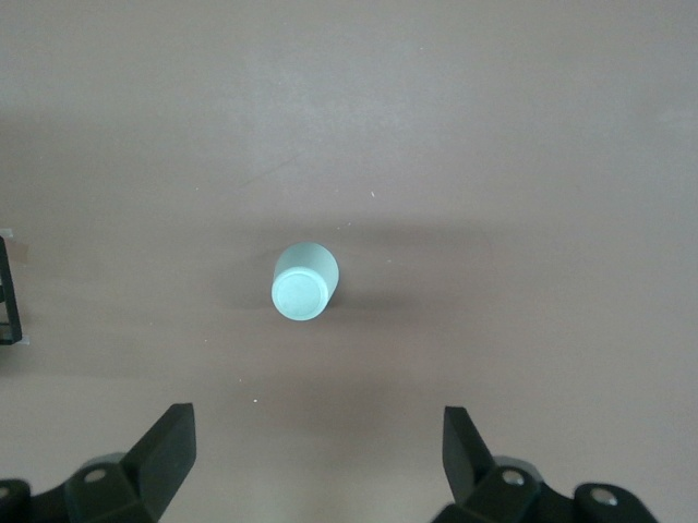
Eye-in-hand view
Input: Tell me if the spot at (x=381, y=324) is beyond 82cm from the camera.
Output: No
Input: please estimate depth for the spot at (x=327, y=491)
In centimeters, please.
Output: It's roughly 57.3cm from the lens.
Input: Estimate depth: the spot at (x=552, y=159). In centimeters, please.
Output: Its depth is about 47.5cm.
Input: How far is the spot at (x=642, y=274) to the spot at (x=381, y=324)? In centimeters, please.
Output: Around 32.4cm, point to point.
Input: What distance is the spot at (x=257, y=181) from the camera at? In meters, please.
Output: It's 0.475m away.
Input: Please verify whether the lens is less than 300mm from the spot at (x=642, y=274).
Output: No
